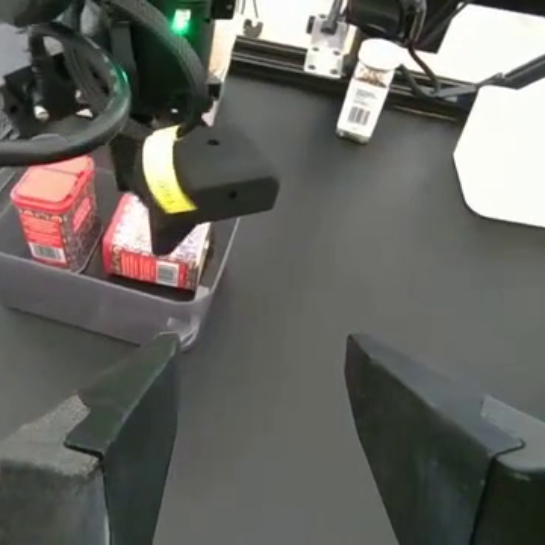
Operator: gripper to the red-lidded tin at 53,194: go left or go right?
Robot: Left
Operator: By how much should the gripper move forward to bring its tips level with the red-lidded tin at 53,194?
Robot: 10.8 inches
